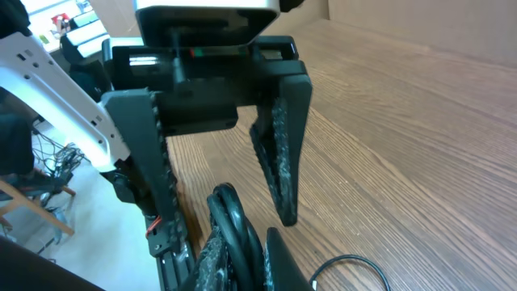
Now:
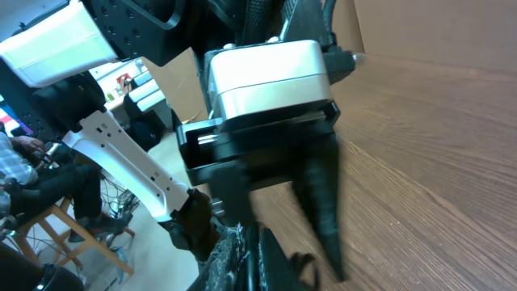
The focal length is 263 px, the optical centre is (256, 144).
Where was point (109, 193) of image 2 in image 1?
[44, 149]
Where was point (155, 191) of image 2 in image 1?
[96, 137]
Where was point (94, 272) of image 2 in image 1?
[27, 233]
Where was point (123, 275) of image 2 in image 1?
[62, 235]
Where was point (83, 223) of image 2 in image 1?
[11, 180]
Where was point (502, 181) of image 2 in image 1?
[437, 147]
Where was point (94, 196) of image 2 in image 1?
[23, 150]
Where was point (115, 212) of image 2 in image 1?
[52, 170]
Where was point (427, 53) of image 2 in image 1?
[388, 26]
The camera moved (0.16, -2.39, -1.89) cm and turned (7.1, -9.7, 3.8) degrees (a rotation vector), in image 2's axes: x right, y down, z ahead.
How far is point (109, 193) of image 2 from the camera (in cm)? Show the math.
In image 1: (44, 149)
Lens distortion: small
Without the rotation = (44, 149) rotated by (-7.1, 9.7, -3.8) degrees = (109, 191)
Parallax in y = 191 - 193 = -2 px, too small to triangulate
Estimated depth ≈ 242.3 cm
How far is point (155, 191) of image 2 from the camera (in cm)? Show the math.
In image 1: (96, 137)
Lens distortion: small
Without the rotation = (96, 137) rotated by (-7.1, 9.7, -3.8) degrees = (152, 177)
Parallax in y = 177 - 191 = -14 px
Pixels from centre = 177 - 144 = 33 px
Depth = (focal length × move down - pixels from centre × move ahead) / parallax = (263 × (-2.39) - 33 × (-1.89)) / (-14) = (-628.57 - (-62.37)) / (-14) = -566.2 / (-14) = 40.4 cm
